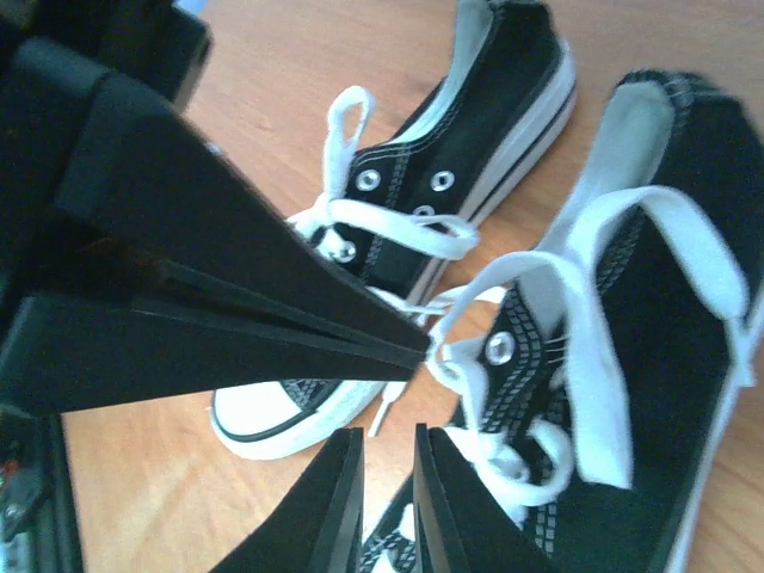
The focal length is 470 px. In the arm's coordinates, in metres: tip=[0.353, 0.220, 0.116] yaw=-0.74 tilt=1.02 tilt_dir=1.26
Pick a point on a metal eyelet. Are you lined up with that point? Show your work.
Metal eyelet: pixel (499, 346)
Going straight down, the gripper lands at: (485, 467)
Error right in the image ~ 0.009 m
Error up in the image ~ 0.033 m
Image right, in the arm's axes = (cos(yaw), sin(yaw)) = (cos(-0.74), sin(-0.74)) = (0.738, -0.674)
Image up, in the arm's axes = (-sin(yaw), cos(yaw)) = (0.674, 0.738)
Move = error right * image right + error up * image up = 0.009 * (0.738, -0.674) + 0.033 * (0.674, 0.738) = (0.029, 0.018) m
Goal = tip + move = (0.353, 0.220) + (0.029, 0.018) = (0.382, 0.238) m
Length of the move = sqrt(0.029**2 + 0.018**2) = 0.034 m
Lined up (within 0.02 m)? 0.034 >= 0.02, so no
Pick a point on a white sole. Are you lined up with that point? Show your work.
White sole: pixel (728, 399)
Going straight down, the gripper lands at: (485, 467)
Error right in the image ~ 0.062 m
Error up in the image ~ 0.018 m
Image right, in the arm's axes = (cos(yaw), sin(yaw)) = (cos(-0.74), sin(-0.74)) = (0.738, -0.674)
Image up, in the arm's axes = (-sin(yaw), cos(yaw)) = (0.674, 0.738)
Move = error right * image right + error up * image up = 0.062 * (0.738, -0.674) + 0.018 * (0.674, 0.738) = (0.058, -0.029) m
Goal = tip + move = (0.353, 0.220) + (0.058, -0.029) = (0.411, 0.191) m
Length of the move = sqrt(0.058**2 + (-0.029)**2) = 0.065 m
Lined up (within 0.02 m)? 0.065 >= 0.02, so no
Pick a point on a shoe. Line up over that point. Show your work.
Shoe: pixel (605, 375)
Going straight down, the gripper lands at: (485, 467)
Error right in the image ~ 0.036 m
Error up in the image ~ 0.022 m
Image right, in the arm's axes = (cos(yaw), sin(yaw)) = (cos(-0.74), sin(-0.74)) = (0.738, -0.674)
Image up, in the arm's axes = (-sin(yaw), cos(yaw)) = (0.674, 0.738)
Move = error right * image right + error up * image up = 0.036 * (0.738, -0.674) + 0.022 * (0.674, 0.738) = (0.041, -0.008) m
Goal = tip + move = (0.353, 0.220) + (0.041, -0.008) = (0.394, 0.212) m
Length of the move = sqrt(0.041**2 + (-0.008)**2) = 0.042 m
Lined up before the move (within 0.02 m)? 0.042 >= 0.02, so no
